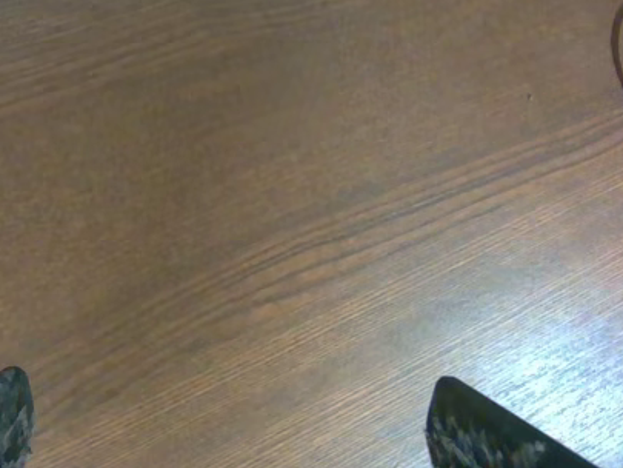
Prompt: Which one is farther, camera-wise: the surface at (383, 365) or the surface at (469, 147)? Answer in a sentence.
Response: The more distant is the surface at (469, 147).

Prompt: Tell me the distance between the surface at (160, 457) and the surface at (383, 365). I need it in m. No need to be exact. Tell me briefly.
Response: Around 0.14 m.

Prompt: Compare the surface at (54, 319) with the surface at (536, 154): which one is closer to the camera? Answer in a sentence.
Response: It looks like the surface at (54, 319) is nearer.

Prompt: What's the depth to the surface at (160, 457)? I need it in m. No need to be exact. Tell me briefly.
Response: Around 0.26 m.

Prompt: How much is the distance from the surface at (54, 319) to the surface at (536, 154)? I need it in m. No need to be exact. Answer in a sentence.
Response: I'd say 0.34 m.

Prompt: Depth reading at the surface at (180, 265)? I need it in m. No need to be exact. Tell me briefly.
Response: 0.28 m, roughly.

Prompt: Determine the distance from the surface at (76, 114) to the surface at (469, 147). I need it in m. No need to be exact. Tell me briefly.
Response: Around 0.27 m.

